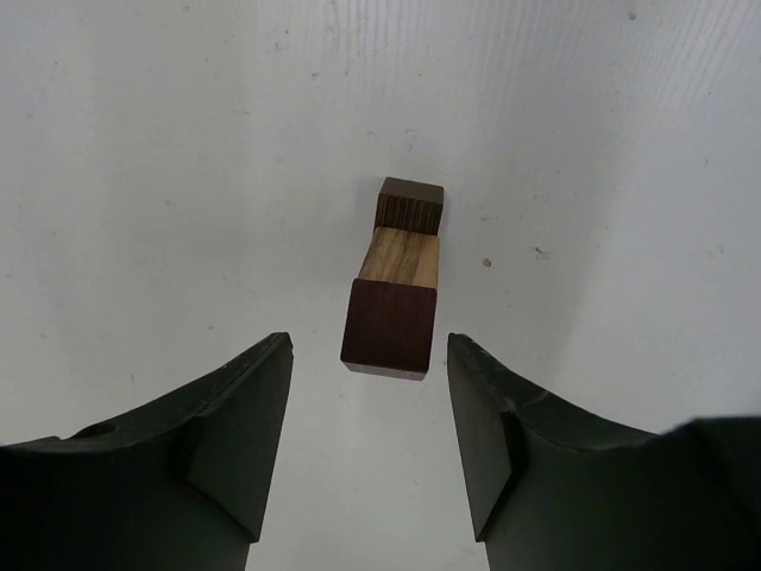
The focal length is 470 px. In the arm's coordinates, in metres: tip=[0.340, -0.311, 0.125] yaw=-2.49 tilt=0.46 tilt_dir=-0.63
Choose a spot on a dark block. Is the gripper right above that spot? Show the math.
Dark block: at (389, 320)
Spot straight below the gripper: (371, 324)
Gap right in the picture ≈ 0.006 m
Gap up in the picture ≈ 0.001 m
Picture right, in the arm's axes = (cos(yaw), sin(yaw)) = (cos(-2.49), sin(-2.49)) = (-0.795, -0.606)
Picture up, in the arm's axes = (-sin(yaw), cos(yaw)) = (0.606, -0.795)
Move = gap right * picture right + gap up * picture up = 0.006 * (-0.795, -0.606) + 0.001 * (0.606, -0.795) = (-0.004, -0.004) m
Target = tip + move = (0.340, -0.311) + (-0.004, -0.004) = (0.336, -0.315) m
Distance to move = sqrt((-0.004)^2 + (-0.004)^2) = 0.006 m
Lined up (within 0.02 m)? 0.006 < 0.02, so yes
